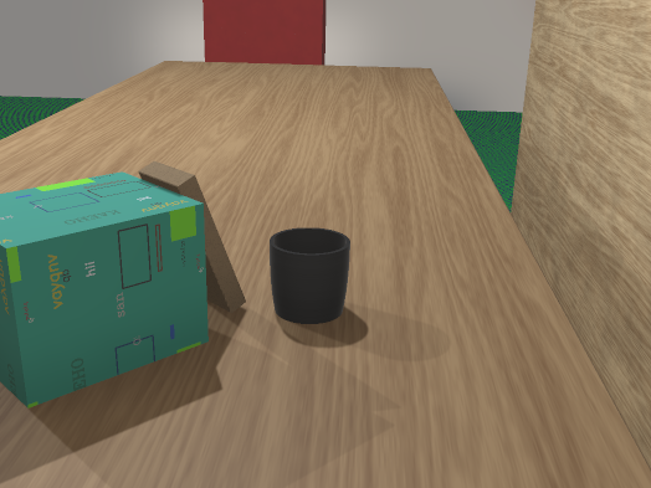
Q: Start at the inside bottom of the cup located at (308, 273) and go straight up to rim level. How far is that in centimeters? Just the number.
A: 3.9
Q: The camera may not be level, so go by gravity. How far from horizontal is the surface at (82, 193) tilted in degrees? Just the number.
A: 0
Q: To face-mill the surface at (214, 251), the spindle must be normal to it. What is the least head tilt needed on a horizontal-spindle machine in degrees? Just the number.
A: 1
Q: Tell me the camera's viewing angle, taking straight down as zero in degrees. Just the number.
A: 70
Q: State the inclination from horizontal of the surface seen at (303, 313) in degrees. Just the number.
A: 82
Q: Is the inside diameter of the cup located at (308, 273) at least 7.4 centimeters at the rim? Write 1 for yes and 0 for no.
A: 0
